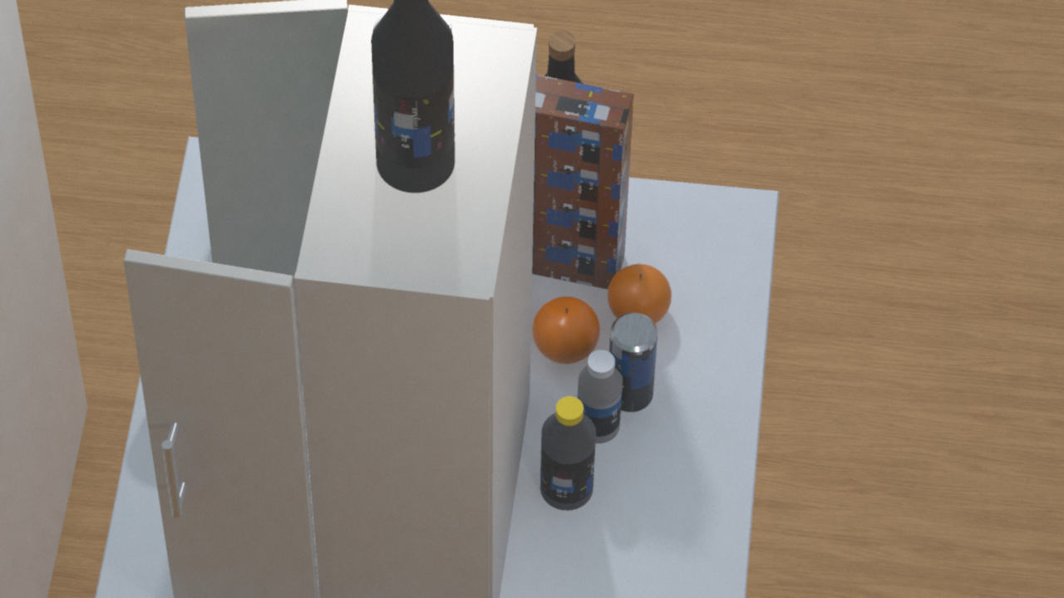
| Distance (the bottle seen at (602,394), the can seen at (634,358)) (meters) | 0.05 |
| dist the spot at (642,171) to the spot at (224,138) (meters) | 1.48 |
| farther from camera (the can seen at (634,358) vs the spot at (1001,373)) | spot at (1001,373) |
